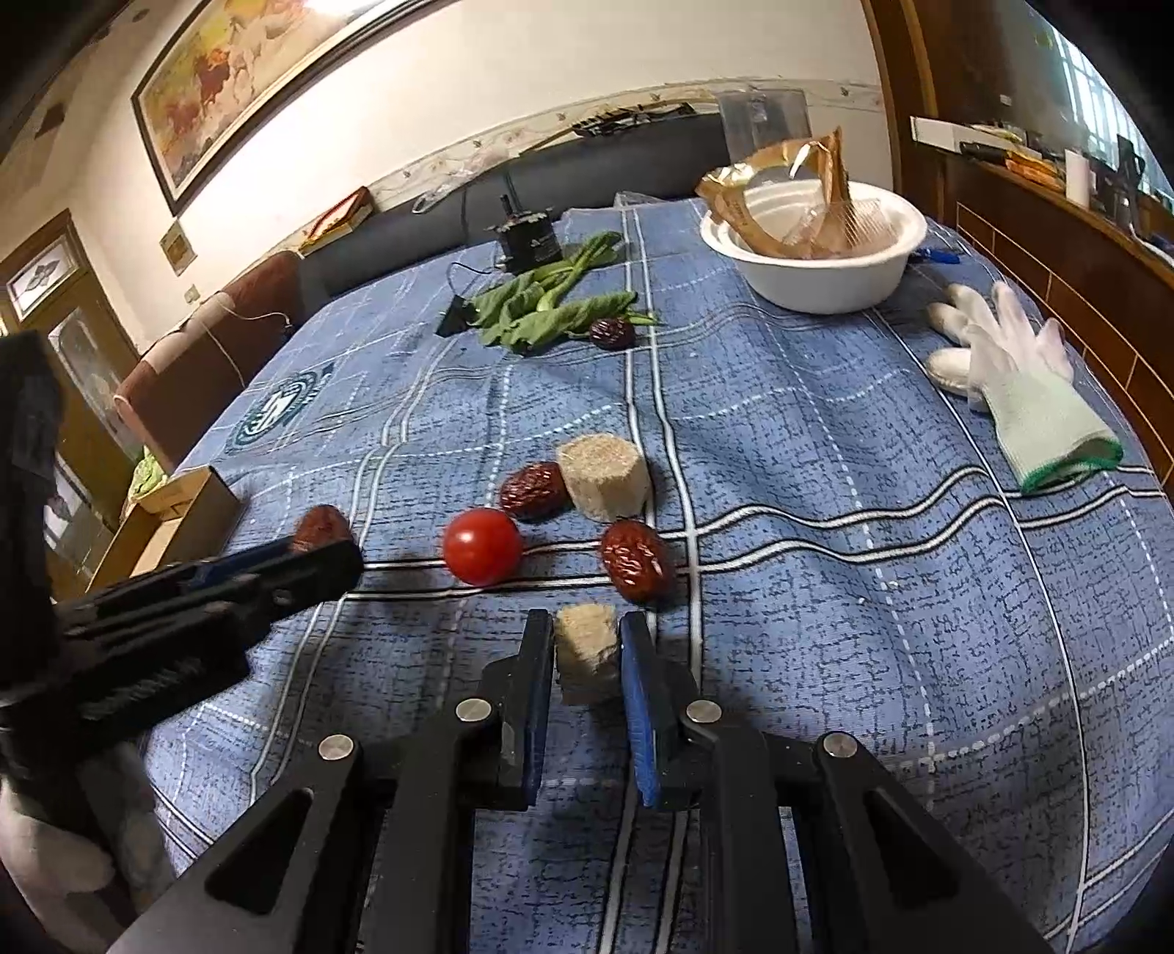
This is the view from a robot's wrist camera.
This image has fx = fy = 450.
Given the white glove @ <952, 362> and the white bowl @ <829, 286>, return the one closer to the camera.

The closer one is the white glove.

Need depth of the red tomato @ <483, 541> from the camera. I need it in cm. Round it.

Roughly 15 cm from the viewpoint.

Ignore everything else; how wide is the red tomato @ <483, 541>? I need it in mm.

I'd say 29 mm.

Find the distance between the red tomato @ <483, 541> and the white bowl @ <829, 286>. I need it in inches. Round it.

Around 8 in, point to point.

